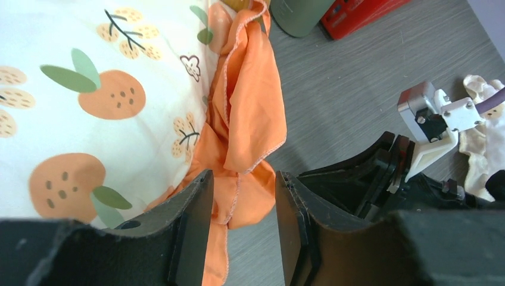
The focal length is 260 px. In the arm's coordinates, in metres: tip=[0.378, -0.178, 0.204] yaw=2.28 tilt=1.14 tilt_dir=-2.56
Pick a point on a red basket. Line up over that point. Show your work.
Red basket: at (351, 14)
Going straight down, the gripper lands at: (228, 184)
Offset right in the picture ~ 0.186 m
Offset up in the picture ~ 0.250 m
Picture right, in the arm's axes = (cos(yaw), sin(yaw)) = (cos(2.28), sin(2.28)) = (-0.651, 0.759)
Picture up, in the arm's axes = (-sin(yaw), cos(yaw)) = (-0.759, -0.651)
Move = offset right * picture right + offset up * picture up = 0.186 * (-0.651, 0.759) + 0.250 * (-0.759, -0.651) = (-0.311, -0.022) m
Target = tip + move = (0.378, -0.178) + (-0.311, -0.022) = (0.067, -0.200) m
Length of the move = sqrt((-0.311)**2 + (-0.022)**2) = 0.312 m
Lined up before the move (within 0.02 m)? 0.312 >= 0.02, so no
